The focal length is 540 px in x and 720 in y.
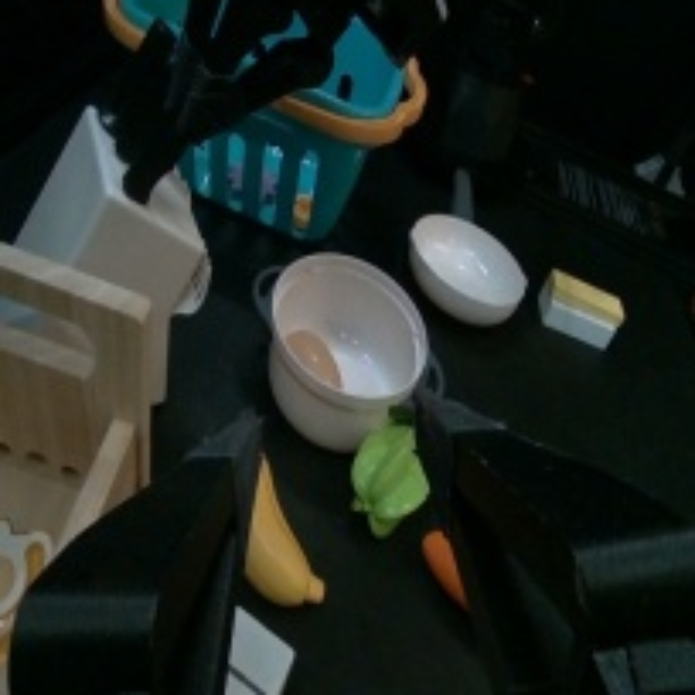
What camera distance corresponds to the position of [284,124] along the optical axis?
0.421 meters

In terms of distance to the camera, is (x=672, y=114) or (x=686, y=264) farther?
(x=672, y=114)

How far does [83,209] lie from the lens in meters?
0.272

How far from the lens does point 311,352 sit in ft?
1.207

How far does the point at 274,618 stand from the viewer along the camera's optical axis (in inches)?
11.59

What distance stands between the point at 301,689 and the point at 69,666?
236 millimetres

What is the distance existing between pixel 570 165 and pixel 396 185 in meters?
0.352

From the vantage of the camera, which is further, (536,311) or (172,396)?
(536,311)

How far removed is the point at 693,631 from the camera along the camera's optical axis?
2.90 inches

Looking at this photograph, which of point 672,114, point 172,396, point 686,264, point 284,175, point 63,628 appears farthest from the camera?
point 672,114

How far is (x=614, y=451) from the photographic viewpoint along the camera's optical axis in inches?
18.03

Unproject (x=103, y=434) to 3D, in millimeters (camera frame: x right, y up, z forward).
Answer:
(-124, -33, 268)

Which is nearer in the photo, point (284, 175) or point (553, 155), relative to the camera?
point (284, 175)

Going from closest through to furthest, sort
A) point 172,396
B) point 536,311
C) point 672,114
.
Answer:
point 172,396 → point 536,311 → point 672,114

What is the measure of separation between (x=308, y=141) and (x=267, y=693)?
305 millimetres

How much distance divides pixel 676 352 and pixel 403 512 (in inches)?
15.96

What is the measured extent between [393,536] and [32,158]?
0.394 meters

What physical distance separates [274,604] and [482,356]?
0.862 ft

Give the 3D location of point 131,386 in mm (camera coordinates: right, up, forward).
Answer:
(-102, -14, 247)

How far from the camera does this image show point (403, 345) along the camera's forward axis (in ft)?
1.312

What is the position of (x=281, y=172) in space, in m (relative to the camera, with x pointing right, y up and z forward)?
(-0.056, 0.111, 0.449)

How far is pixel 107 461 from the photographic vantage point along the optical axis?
245 millimetres

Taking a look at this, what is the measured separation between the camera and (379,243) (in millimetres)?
532
